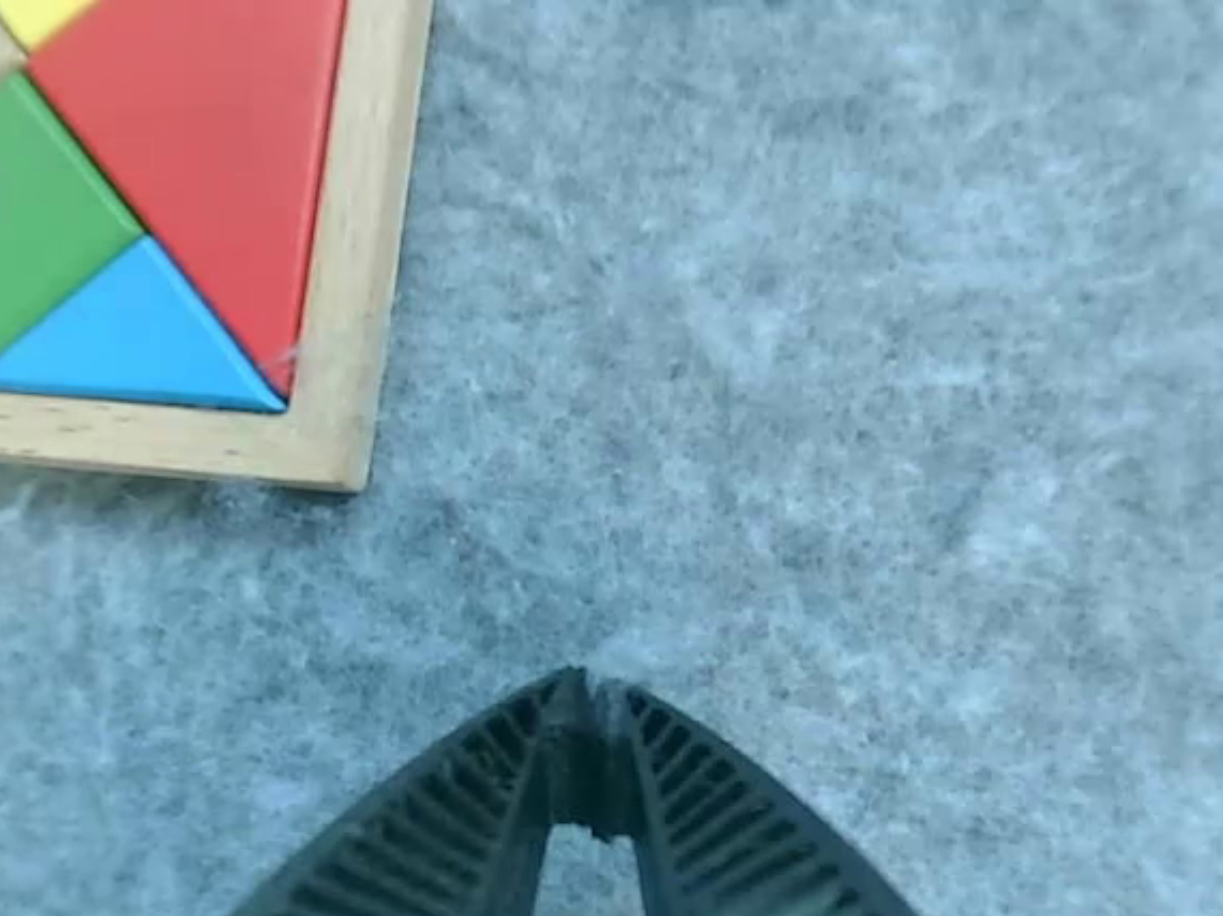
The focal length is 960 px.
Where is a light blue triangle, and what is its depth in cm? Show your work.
Pixel: (131, 337)
Edge pixels: (125, 401), (137, 242)
Apparent size = sqrt((137 - 125)^2 + (401 - 242)^2) = 159 px
Physical size: about 2.3 cm
Distance = focal length * physical size / apparent size = 960 * 2.3 / 159 = 13.9 cm
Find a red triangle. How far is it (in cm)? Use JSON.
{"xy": [194, 97], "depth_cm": 14.2}
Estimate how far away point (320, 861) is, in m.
0.089
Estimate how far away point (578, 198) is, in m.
0.145
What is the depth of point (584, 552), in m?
0.138
